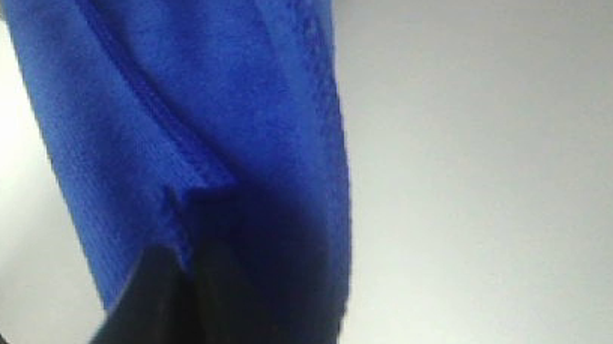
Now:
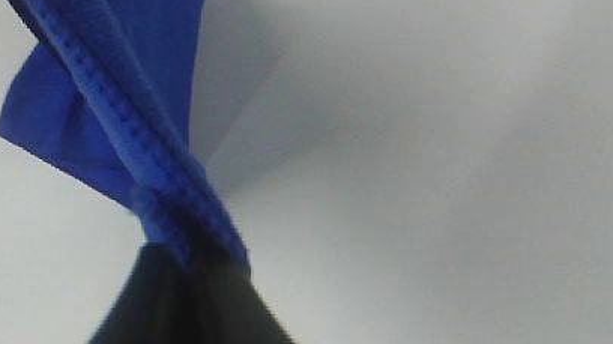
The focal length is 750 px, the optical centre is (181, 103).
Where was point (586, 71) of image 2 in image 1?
out of view
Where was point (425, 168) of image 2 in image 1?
out of view
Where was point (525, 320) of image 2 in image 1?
out of view
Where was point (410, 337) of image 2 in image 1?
out of view
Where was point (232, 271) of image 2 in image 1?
on the gripper
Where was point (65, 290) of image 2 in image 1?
hidden
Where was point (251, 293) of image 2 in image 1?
on the gripper
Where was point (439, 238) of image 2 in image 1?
out of view
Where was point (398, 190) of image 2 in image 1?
out of view
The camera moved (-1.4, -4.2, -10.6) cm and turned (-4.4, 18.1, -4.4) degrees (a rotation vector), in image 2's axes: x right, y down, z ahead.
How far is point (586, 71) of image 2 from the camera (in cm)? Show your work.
In image 1: out of view, so can't triangulate
Depth ≈ 46.3 cm
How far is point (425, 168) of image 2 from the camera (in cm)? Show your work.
In image 1: out of view, so can't triangulate
Depth ≈ 47.1 cm
